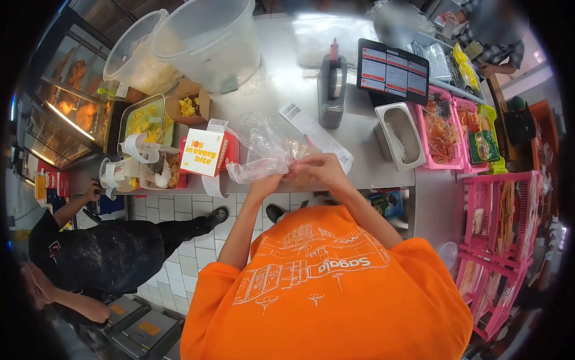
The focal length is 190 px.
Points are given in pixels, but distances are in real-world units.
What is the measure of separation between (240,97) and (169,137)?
270 mm

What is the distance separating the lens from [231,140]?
46.2 cm

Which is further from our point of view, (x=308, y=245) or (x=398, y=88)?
(x=398, y=88)

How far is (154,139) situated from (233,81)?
0.342 meters

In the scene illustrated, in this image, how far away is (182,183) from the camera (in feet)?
1.640

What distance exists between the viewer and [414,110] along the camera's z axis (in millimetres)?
494

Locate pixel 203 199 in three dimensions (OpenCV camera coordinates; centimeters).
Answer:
(-66.5, 15.4, 135.3)

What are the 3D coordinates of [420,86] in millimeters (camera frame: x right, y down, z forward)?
(411, -291, 407)

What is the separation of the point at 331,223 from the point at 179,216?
4.593 feet

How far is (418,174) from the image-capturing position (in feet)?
1.582

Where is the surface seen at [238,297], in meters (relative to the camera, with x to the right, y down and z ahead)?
(-0.066, 0.157, 0.206)

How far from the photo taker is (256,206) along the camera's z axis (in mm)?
385

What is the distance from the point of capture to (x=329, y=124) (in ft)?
1.609

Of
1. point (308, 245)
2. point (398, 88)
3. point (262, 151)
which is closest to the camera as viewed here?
point (308, 245)

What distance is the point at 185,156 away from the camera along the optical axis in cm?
41.9

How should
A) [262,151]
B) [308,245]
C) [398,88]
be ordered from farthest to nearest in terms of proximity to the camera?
1. [398,88]
2. [262,151]
3. [308,245]

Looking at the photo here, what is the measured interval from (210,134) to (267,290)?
36.4 centimetres

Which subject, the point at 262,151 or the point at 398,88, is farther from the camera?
the point at 398,88

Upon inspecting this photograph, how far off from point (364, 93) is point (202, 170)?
0.564 m

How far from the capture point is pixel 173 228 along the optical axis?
3.350ft

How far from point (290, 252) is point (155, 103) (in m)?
0.674

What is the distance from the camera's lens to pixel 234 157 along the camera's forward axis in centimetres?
48.4
